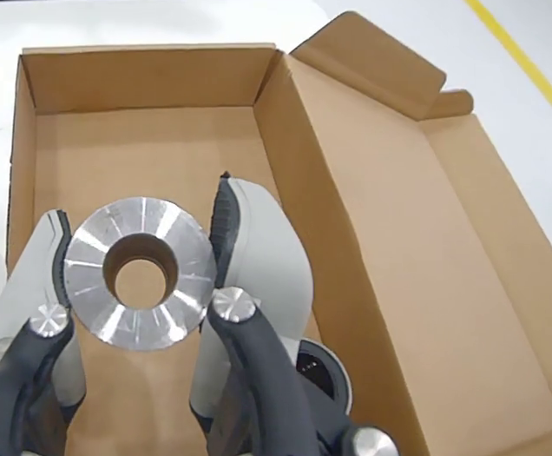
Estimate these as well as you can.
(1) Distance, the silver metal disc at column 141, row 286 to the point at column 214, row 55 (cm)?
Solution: 19.7
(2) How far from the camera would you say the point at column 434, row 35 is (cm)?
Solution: 176.2
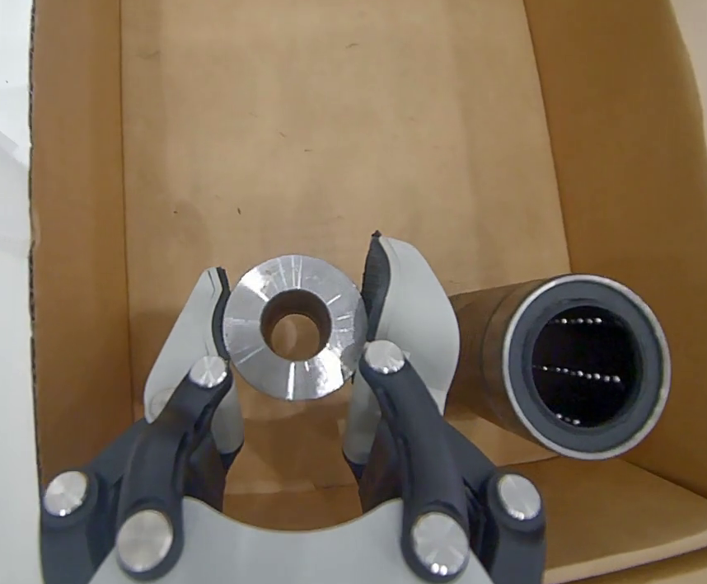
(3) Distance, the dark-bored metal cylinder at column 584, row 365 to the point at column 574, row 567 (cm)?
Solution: 5.8
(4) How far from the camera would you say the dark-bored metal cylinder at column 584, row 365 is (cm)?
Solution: 13.2
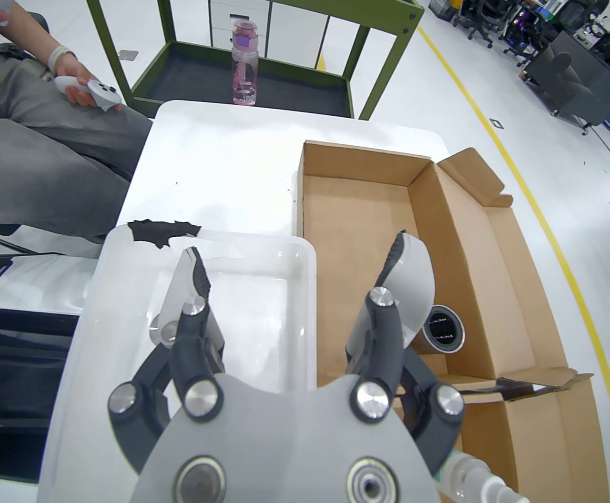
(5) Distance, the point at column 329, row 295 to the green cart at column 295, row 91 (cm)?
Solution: 78.7
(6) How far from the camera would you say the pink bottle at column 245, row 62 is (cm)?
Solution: 61.8
